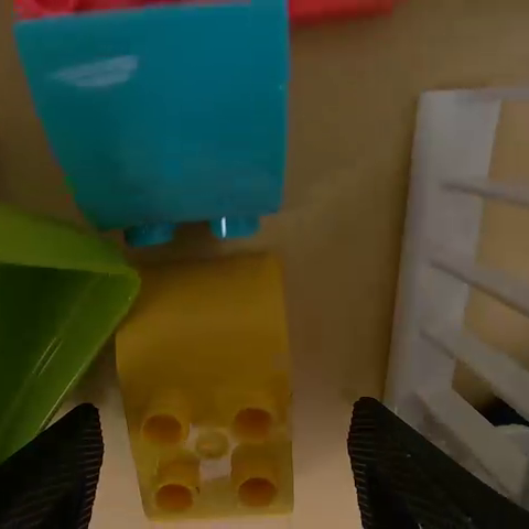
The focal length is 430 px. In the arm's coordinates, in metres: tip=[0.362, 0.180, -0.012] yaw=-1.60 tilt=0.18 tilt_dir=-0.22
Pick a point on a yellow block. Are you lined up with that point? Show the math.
Yellow block: at (208, 353)
Where the gripper would land: (227, 424)
Error right in the picture ≈ -0.004 m
Error up in the picture ≈ 0.024 m
Picture right, in the arm's axes = (cos(yaw), sin(yaw)) = (cos(-1.60), sin(-1.60)) = (-0.029, -1.000)
Picture up, in the arm's axes = (-sin(yaw), cos(yaw)) = (1.000, -0.029)
Move = error right * picture right + error up * picture up = -0.004 * (-0.029, -1.000) + 0.024 * (1.000, -0.029) = (0.024, 0.003) m
New position = tip + move = (0.362, 0.180) + (0.024, 0.003) = (0.386, 0.183) m
Distance to move = sqrt(0.024^2 + 0.003^2) = 0.024 m
Lined up (within 0.02 m)? 0.024 >= 0.02, so no
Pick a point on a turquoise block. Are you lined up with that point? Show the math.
Turquoise block: at (173, 120)
Where the gripper would land: (227, 424)
Error right in the picture ≈ -0.009 m
Error up in the picture ≈ 0.063 m
Picture right, in the arm's axes = (cos(yaw), sin(yaw)) = (cos(-1.60), sin(-1.60)) = (-0.029, -1.000)
Picture up, in the arm's axes = (-sin(yaw), cos(yaw)) = (1.000, -0.029)
Move = error right * picture right + error up * picture up = -0.009 * (-0.029, -1.000) + 0.063 * (1.000, -0.029) = (0.063, 0.007) m
New position = tip + move = (0.362, 0.180) + (0.063, 0.007) = (0.425, 0.187) m
Distance to move = sqrt(0.063^2 + 0.007^2) = 0.063 m
Lined up (within 0.02 m)? 0.063 >= 0.02, so no
